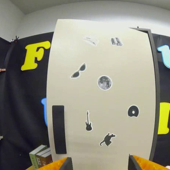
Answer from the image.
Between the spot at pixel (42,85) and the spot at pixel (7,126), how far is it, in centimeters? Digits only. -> 51.2
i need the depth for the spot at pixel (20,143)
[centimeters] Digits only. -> 80.3
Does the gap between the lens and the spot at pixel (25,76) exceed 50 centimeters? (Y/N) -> Y.
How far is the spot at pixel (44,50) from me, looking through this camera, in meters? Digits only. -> 0.921
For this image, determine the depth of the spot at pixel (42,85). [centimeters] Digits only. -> 86.7
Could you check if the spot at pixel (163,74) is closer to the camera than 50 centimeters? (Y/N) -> N.
